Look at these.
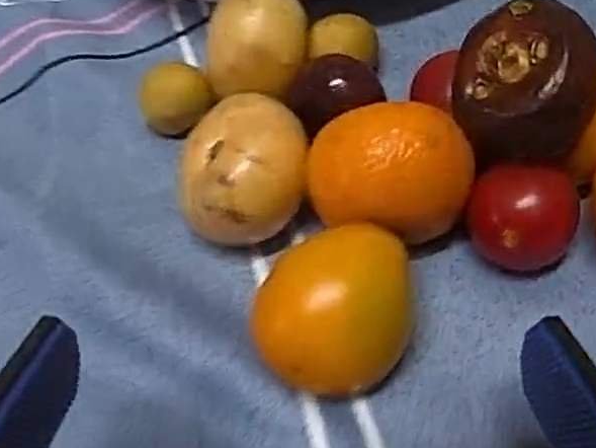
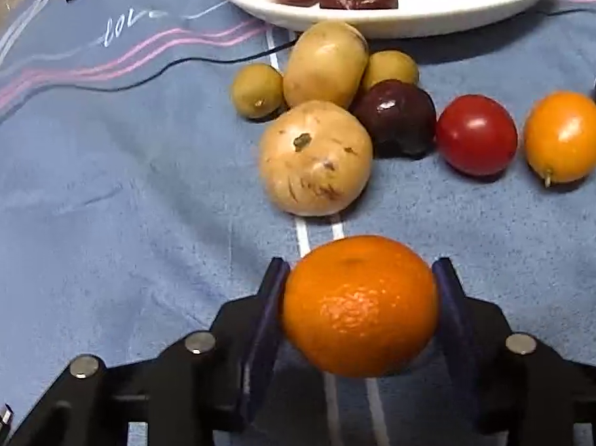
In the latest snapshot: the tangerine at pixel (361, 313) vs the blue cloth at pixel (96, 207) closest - the tangerine
